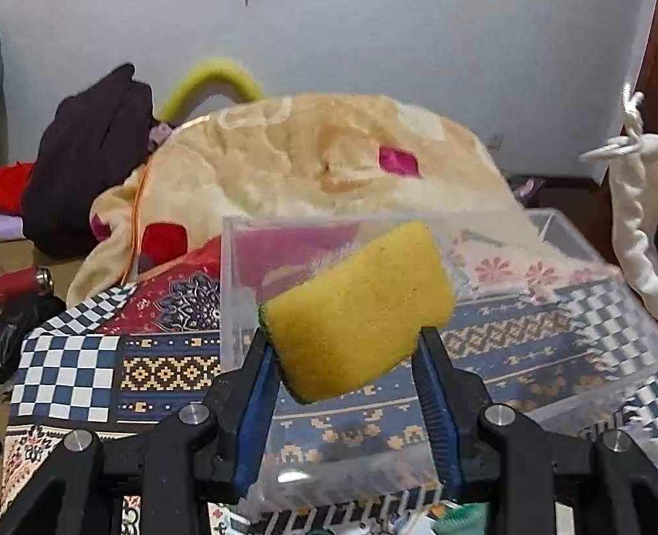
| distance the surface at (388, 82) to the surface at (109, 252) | 133.5 cm |
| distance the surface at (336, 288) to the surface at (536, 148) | 213.0 cm |
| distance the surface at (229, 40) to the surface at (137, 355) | 134.7 cm |
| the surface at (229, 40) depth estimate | 124.9 cm |
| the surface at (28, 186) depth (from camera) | 61.1 cm |
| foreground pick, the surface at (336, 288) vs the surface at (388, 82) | The surface at (336, 288) |
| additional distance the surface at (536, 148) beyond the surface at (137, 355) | 158.7 cm |
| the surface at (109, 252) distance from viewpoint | 50.0 cm |
